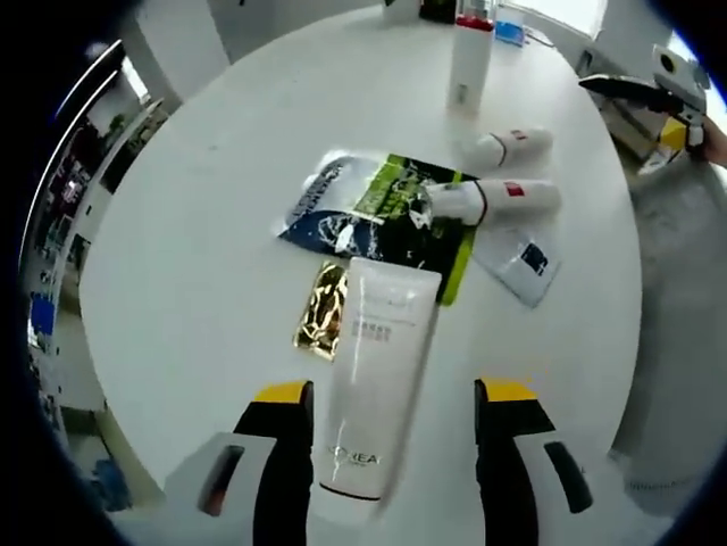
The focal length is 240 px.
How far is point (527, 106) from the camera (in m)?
0.239
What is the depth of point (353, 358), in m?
0.132
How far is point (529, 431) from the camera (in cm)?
6.3
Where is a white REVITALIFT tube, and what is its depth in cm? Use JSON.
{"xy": [379, 361], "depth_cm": 13.1}
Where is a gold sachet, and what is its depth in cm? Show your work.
Location: (316, 334)
Opposite edges: (312, 350), (343, 268)
Span in the image = √((343 - 312)² + (350 - 268)²) = 88 px
Physical span ≈ 6.2 cm
Distance = focal length × physical span / span in the image = 240 × 6.2 / 88 = 16.9 cm
